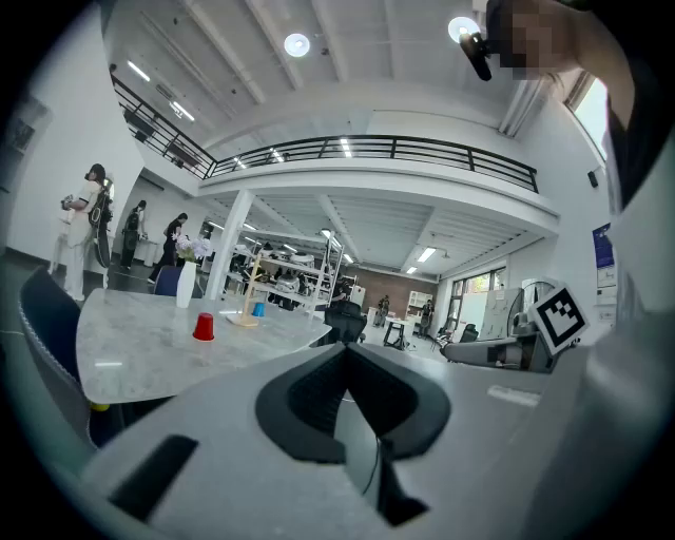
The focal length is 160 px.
mug tree position in the image = (247, 320)
the spot at pixel (401, 145) distance from the spot at pixel (207, 316) (feet) = 10.5
closer one (the spot at pixel (269, 204), the spot at pixel (322, 171)) = spot at pixel (322, 171)
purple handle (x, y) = not in the image
depth to the red cup (feet) = 1.3
